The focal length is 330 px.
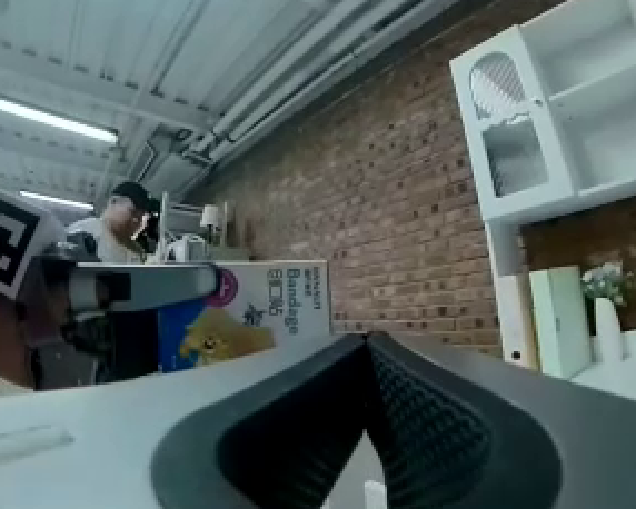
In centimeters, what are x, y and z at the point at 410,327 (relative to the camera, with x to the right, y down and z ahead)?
(42.6, 35.7, 157.9)

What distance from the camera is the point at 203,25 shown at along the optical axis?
2002 millimetres

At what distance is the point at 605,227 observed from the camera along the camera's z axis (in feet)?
2.984

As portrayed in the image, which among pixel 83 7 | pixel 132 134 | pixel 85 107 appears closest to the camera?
pixel 83 7

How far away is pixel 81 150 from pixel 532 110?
4909mm

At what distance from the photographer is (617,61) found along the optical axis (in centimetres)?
77.1

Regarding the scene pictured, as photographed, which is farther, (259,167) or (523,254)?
(259,167)

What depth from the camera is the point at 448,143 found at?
143.8cm

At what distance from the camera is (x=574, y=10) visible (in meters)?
0.721

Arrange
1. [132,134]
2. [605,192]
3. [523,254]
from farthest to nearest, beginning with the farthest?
[132,134], [523,254], [605,192]

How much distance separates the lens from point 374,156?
1817 millimetres

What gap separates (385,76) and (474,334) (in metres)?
1.492

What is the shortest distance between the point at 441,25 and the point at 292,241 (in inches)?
66.50

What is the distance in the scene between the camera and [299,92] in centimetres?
219.0

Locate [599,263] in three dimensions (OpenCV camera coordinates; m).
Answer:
(0.948, 0.077, 0.933)

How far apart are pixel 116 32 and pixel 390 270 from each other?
2.505 meters

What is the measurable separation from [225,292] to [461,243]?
1.314 meters

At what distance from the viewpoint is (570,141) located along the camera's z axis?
3.024 feet

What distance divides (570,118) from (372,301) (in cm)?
126.3

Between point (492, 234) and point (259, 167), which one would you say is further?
point (259, 167)

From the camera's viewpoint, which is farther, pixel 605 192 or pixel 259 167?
pixel 259 167

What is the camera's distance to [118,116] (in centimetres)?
310.4

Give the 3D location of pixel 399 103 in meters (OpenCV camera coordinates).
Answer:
(0.436, -0.824, 1.681)
